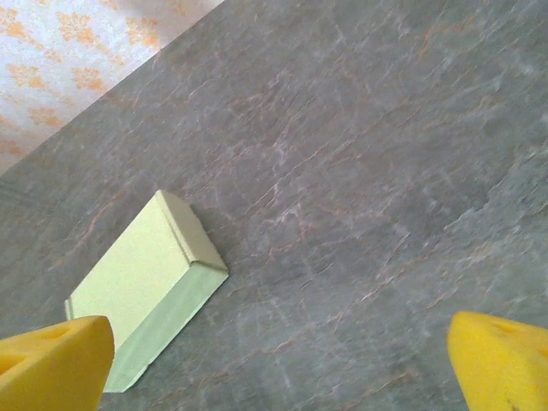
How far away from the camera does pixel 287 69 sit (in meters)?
0.344

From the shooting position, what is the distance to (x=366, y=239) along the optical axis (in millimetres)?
230

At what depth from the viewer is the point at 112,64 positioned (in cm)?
55.2

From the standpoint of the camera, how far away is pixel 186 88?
0.444 metres

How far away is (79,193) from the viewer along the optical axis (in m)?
0.503

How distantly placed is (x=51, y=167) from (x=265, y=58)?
474 millimetres

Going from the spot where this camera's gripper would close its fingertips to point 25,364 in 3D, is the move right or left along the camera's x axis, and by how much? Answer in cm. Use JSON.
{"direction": "left", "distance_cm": 5.1}

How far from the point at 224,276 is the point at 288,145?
5.04 inches

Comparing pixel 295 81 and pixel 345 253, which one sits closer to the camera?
pixel 345 253

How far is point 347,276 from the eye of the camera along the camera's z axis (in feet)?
0.748

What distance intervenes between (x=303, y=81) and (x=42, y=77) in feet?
1.620

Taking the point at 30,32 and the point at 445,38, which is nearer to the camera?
the point at 445,38

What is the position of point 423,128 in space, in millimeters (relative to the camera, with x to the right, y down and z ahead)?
(104, -53, 237)

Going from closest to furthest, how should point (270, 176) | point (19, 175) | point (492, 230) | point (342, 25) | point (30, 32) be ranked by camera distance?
point (492, 230) → point (270, 176) → point (342, 25) → point (30, 32) → point (19, 175)

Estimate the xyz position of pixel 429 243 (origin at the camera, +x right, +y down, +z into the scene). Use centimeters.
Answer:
(9.4, 2.5, 20.7)

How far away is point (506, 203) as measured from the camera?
0.629 ft

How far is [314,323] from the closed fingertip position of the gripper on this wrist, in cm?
14.5

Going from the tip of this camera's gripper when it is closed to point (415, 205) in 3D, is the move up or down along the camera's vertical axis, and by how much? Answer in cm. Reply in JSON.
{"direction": "up", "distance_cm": 3.3}

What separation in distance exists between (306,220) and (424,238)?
0.287ft

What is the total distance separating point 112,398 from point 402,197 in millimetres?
311

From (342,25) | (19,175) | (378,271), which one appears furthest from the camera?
(19,175)

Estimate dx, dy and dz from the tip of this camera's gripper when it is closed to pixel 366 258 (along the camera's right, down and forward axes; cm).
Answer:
(6.0, 0.2, 13.2)

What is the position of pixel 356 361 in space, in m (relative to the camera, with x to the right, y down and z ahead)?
(0.048, 0.097, 0.204)

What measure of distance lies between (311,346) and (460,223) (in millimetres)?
123

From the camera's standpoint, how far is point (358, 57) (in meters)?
0.296

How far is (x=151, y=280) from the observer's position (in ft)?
0.891

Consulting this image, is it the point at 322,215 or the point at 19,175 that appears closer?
the point at 322,215
